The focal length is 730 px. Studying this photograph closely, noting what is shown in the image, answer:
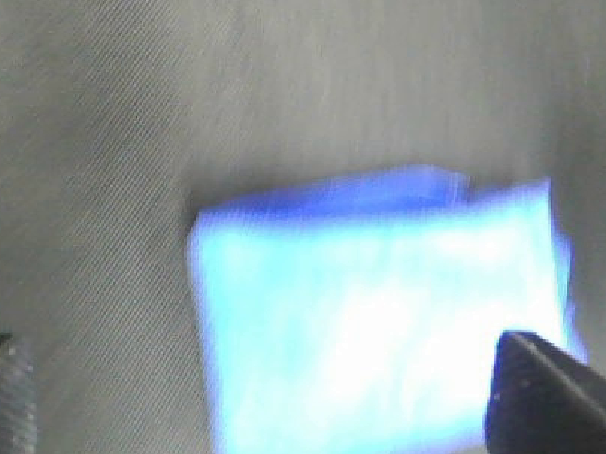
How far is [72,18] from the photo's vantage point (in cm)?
30.8

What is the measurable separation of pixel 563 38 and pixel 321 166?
0.158m

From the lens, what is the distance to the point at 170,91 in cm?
32.4

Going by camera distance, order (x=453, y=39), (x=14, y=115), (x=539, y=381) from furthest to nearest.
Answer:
1. (x=453, y=39)
2. (x=14, y=115)
3. (x=539, y=381)

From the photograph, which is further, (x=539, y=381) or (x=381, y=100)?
(x=381, y=100)

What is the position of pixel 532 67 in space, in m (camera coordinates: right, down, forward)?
(0.121, -0.084, 0.395)

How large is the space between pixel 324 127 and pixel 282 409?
0.433ft

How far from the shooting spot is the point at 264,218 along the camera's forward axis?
31.6 centimetres

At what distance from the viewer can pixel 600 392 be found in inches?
3.93

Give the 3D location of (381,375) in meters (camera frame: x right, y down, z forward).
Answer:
(0.033, 0.063, 0.318)

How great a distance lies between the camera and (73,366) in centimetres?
31.0

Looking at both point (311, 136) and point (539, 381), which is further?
point (311, 136)

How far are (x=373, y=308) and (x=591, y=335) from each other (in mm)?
154

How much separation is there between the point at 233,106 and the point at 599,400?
10.21 inches

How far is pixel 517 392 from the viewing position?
0.113 metres

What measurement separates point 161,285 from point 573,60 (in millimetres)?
252

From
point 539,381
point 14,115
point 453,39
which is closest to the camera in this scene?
point 539,381

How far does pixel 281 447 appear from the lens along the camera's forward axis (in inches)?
12.13

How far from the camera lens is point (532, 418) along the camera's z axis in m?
0.109

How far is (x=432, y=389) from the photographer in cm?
32.7

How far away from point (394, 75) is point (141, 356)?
0.181 metres

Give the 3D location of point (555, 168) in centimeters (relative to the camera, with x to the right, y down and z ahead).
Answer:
(13.4, -3.2, 40.0)
